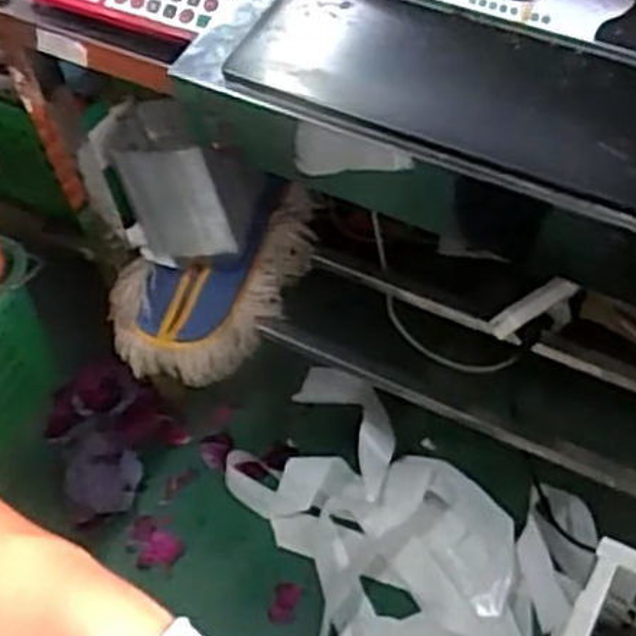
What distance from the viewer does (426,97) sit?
0.650 meters

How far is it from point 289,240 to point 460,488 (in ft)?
1.590

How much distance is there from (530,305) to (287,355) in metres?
0.568

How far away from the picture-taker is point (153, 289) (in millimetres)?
1345

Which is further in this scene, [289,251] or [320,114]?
[289,251]

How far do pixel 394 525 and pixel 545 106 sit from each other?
0.917 metres

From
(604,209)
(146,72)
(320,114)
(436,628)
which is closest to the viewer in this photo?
(604,209)

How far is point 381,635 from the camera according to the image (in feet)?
4.435

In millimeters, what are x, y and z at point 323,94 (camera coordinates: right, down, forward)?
(5, -173, 687)

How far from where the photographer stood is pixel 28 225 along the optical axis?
1.458 m

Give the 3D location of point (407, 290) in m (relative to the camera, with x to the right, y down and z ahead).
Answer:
(0.133, -0.041, 1.319)

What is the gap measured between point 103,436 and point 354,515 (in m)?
0.462

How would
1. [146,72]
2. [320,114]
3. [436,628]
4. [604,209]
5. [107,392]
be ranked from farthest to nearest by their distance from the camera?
[107,392]
[436,628]
[146,72]
[320,114]
[604,209]

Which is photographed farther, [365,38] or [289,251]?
[289,251]

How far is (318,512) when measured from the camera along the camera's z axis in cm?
145.3

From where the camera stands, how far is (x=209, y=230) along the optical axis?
4.081 feet

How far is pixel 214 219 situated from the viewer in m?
1.226

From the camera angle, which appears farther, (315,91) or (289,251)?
(289,251)

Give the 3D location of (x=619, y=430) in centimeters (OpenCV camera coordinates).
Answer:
(50.1, 18.7, 146.1)

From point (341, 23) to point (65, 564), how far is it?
1.645 feet

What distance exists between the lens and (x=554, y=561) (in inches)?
54.26

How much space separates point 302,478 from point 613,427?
20.58 inches

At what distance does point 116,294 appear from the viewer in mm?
1305
